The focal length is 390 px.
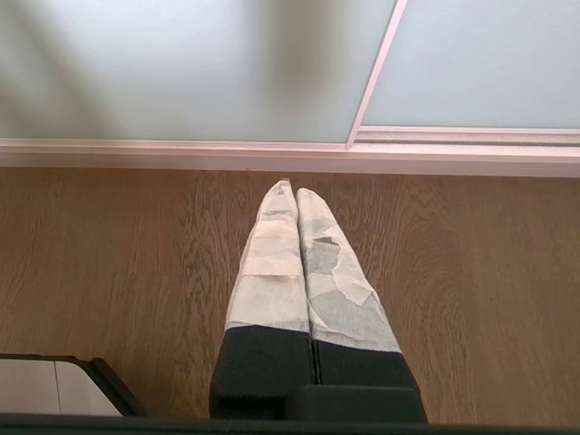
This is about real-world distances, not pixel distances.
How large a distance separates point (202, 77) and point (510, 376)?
717 millimetres

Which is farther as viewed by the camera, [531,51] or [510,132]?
[510,132]

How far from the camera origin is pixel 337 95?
0.64 meters

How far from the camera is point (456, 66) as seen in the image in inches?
23.82

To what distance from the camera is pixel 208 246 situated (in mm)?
733

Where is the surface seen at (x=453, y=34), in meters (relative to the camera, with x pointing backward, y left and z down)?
(-0.546, -0.221, -0.249)

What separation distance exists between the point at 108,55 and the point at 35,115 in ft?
0.73

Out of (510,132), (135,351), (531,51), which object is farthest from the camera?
(510,132)

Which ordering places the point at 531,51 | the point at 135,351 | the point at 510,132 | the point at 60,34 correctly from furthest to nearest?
the point at 510,132 > the point at 135,351 > the point at 531,51 > the point at 60,34

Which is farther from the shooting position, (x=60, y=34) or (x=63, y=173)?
(x=63, y=173)

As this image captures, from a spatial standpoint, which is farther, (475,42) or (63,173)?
(63,173)

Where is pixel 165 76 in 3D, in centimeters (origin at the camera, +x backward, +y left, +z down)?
(-56.9, 18.7, -21.2)

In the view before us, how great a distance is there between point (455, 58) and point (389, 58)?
96mm

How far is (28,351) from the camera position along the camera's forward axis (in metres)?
0.64

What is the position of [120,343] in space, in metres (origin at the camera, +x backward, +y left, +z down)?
(-0.659, 0.299, 0.222)

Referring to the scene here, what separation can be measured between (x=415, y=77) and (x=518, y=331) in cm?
48.6

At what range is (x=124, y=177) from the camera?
2.528ft

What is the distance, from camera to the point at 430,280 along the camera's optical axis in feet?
2.43

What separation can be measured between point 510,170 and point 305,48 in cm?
52.2

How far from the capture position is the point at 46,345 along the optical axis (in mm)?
648

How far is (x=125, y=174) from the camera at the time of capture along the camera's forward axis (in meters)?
0.77

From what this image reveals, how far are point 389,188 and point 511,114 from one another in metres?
0.24

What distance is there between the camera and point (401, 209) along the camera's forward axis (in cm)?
78.6
